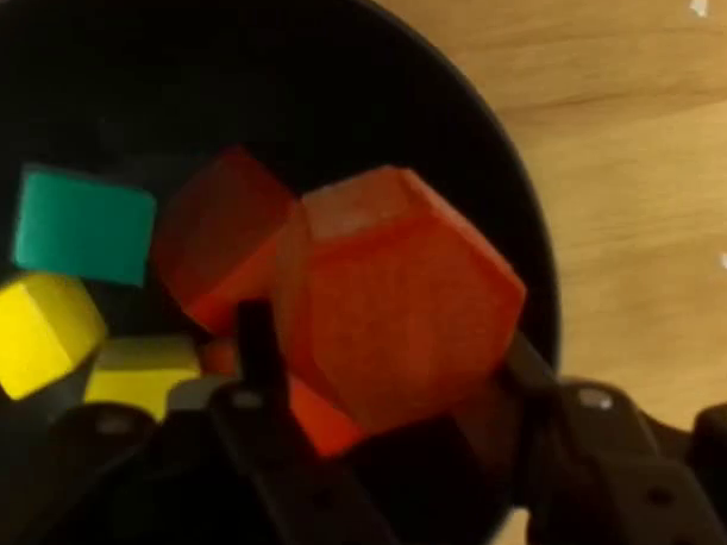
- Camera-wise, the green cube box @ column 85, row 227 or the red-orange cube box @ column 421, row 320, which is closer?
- the red-orange cube box
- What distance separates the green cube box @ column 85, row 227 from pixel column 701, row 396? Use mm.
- 198 millimeters
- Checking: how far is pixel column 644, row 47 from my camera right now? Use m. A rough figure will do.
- 0.27 meters
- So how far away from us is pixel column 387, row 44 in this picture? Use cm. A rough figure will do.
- 20 centimeters
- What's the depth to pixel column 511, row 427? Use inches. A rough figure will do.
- 6 inches
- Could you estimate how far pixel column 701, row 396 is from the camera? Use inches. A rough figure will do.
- 12 inches
